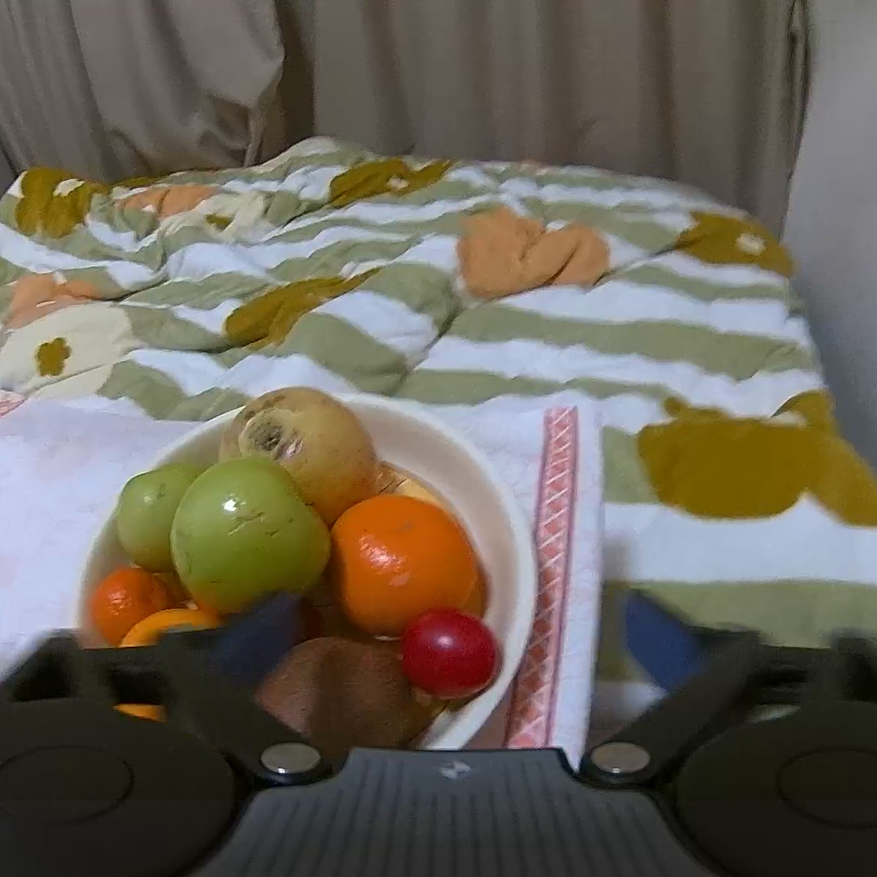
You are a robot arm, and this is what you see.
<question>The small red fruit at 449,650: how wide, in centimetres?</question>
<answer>3.3 centimetres</answer>
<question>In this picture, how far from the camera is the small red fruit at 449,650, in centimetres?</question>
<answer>17.3 centimetres</answer>
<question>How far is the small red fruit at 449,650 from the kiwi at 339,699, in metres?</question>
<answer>0.038 metres</answer>
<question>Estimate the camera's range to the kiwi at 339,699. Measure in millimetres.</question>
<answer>161 millimetres</answer>
